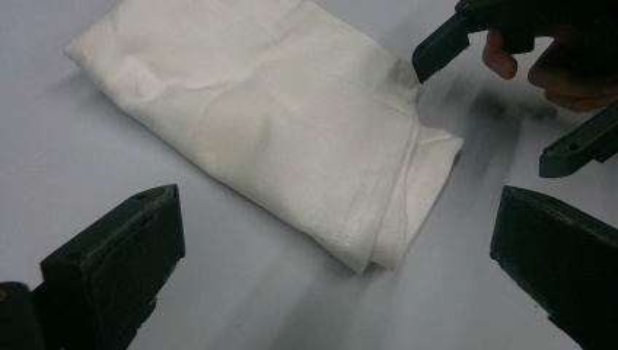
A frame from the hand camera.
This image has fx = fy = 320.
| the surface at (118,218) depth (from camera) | 6.9 cm. |
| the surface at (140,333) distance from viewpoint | 12.4 cm. |
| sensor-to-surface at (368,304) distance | 14.6 cm. |
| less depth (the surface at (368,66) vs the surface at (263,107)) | The surface at (263,107). |
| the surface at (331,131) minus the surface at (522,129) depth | -6.6 cm. |
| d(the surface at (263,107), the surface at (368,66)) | 8.6 cm. |
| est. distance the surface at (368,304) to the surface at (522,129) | 19.4 cm. |
